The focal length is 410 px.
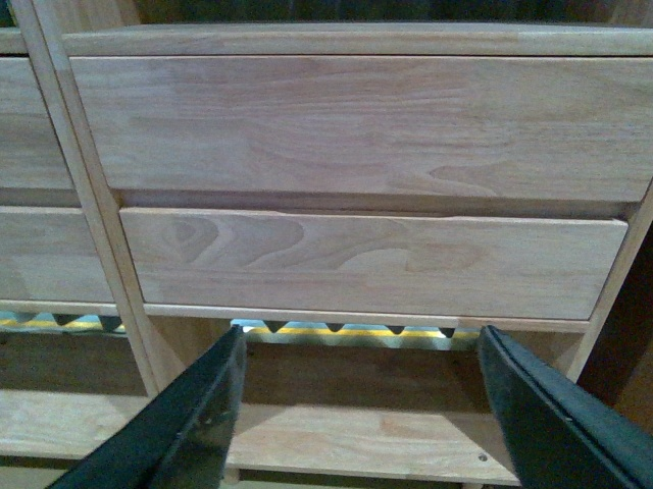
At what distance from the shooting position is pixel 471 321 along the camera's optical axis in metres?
0.496

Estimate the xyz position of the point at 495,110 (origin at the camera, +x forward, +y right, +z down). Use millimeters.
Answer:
(364, 152, -125)

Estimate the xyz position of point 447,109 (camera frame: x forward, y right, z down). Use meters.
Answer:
(0.366, 0.109, -0.127)

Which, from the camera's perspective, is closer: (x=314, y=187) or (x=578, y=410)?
(x=578, y=410)

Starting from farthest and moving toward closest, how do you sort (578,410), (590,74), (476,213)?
(476,213), (590,74), (578,410)

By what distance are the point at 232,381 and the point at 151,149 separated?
380mm

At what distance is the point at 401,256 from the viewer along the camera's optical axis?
456mm

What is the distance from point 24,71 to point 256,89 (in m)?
0.223

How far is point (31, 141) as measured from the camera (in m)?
0.417

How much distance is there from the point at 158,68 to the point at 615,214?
1.571 feet

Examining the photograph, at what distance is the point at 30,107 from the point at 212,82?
19.3 cm

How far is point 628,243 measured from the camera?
1.410 feet

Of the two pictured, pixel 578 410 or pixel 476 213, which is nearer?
pixel 578 410

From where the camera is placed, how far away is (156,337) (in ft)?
1.893

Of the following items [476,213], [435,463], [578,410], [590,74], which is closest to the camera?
[578,410]

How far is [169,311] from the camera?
0.526 m

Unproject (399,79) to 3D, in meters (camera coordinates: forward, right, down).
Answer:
(0.355, 0.064, -0.149)

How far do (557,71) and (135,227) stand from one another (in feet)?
1.482

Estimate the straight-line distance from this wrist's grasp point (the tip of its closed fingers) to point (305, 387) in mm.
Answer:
766

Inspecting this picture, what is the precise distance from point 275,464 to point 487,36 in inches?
26.90

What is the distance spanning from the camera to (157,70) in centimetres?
36.8

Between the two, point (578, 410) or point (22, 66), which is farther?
point (22, 66)

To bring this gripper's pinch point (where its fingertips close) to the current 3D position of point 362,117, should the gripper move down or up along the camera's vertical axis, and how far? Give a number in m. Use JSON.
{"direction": "up", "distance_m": 0.144}

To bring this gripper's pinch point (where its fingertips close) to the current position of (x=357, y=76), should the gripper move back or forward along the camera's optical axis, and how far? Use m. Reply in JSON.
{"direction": "forward", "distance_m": 0.255}

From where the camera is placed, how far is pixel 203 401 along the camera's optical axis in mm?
74

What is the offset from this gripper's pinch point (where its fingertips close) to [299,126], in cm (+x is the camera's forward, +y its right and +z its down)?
(28.4, -3.3, -13.9)

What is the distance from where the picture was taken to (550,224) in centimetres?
42.3
